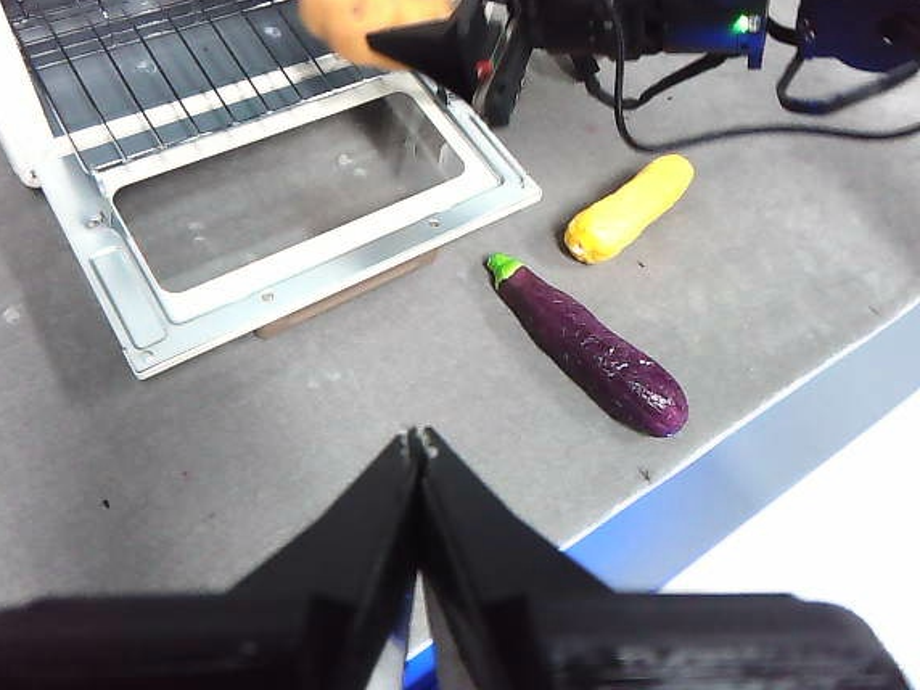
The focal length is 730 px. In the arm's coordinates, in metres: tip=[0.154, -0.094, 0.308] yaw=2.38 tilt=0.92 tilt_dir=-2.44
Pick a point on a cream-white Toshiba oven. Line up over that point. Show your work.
Cream-white Toshiba oven: pixel (232, 176)
Where the gripper would land: (343, 672)
Gap right in the picture ≈ -0.096 m
Gap up in the picture ≈ 0.318 m
Picture right, in the arm's axes = (cos(yaw), sin(yaw)) = (cos(2.38), sin(2.38)) = (-0.724, 0.690)
Picture up, in the arm's axes = (-sin(yaw), cos(yaw)) = (-0.690, -0.724)
Move = gap right · picture right + gap up · picture up = -0.096 · (-0.724, 0.690) + 0.318 · (-0.690, -0.724) = (-0.150, -0.296) m
New position = tip + move = (0.154, -0.094) + (-0.150, -0.296) = (0.004, -0.390) m
Distance to move = √((-0.150)² + (-0.296)²) = 0.332 m
Lined up already (within 0.02 m)? 0.332 ≥ 0.02, so no
